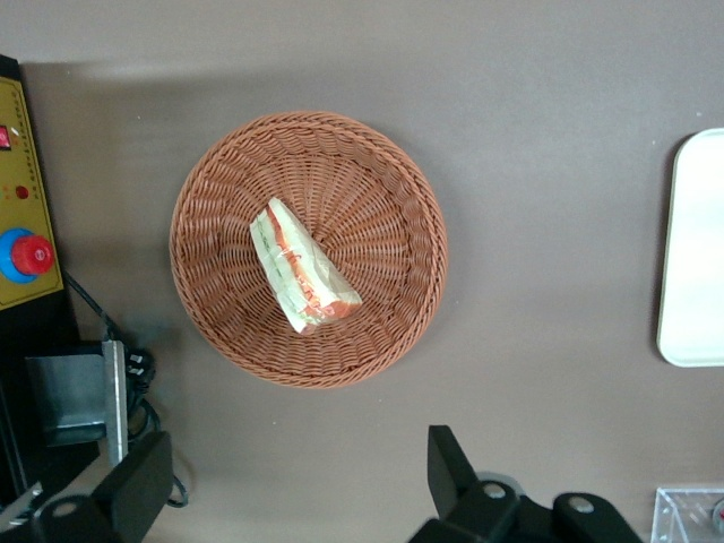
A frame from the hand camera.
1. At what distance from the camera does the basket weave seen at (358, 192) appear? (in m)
The depth is 0.483 m.
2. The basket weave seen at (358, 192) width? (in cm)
Roughly 28.9 cm.
